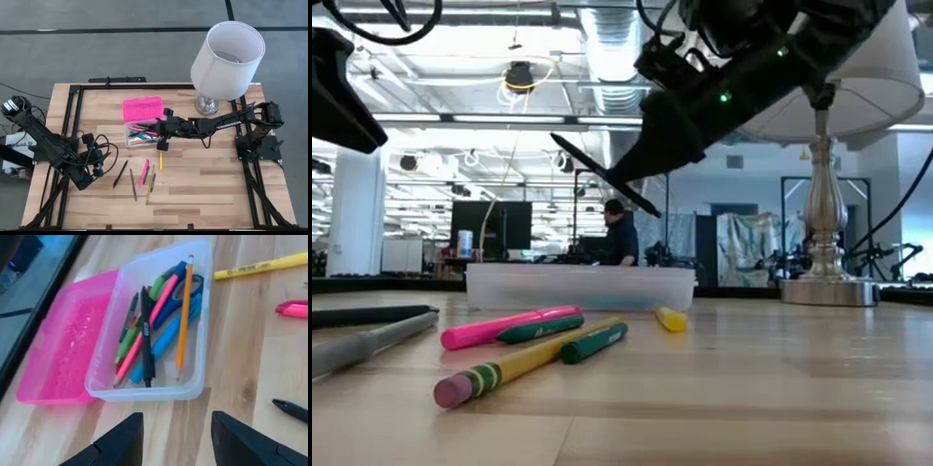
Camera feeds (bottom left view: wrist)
- Looking at the wrist camera feed, what's the up/down separation between the yellow marker at column 282, row 260 and the gripper's pointing line in cm? Number only. Use signs: + is up.
= 8.3
- Looking at the wrist camera feed, what's the up/down separation between the orange pencil at column 184, row 310 and the gripper's pointing line in cm? Number only. Count up as positive.
= 3.0
- depth of the yellow marker at column 282, row 260
Answer in cm. Number only.
= 27.9
- With 30 cm more along my pointing direction, would I still be short of the orange pencil at column 184, row 310?
= no
